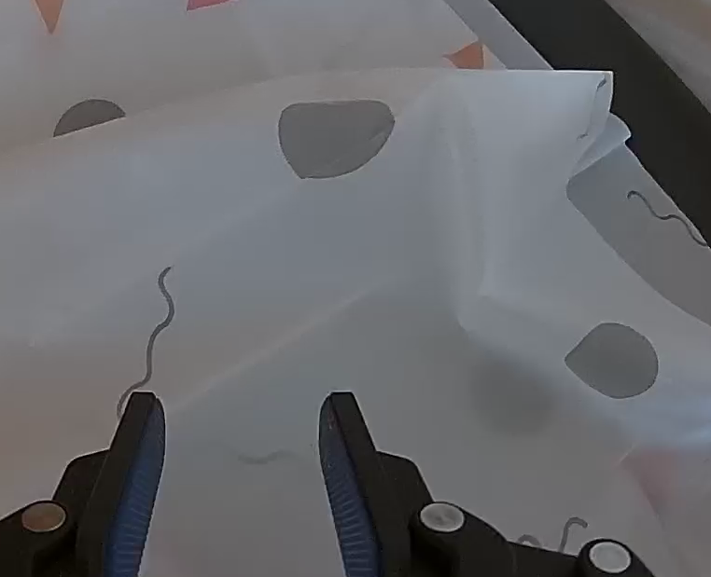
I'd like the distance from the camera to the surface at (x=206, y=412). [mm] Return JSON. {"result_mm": 165}
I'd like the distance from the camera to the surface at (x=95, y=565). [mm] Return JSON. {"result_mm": 66}
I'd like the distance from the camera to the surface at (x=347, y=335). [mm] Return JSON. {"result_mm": 179}
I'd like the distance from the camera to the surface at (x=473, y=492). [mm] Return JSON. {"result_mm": 167}
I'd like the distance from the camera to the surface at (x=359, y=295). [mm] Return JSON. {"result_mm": 181}
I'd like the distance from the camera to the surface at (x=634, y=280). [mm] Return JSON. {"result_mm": 206}
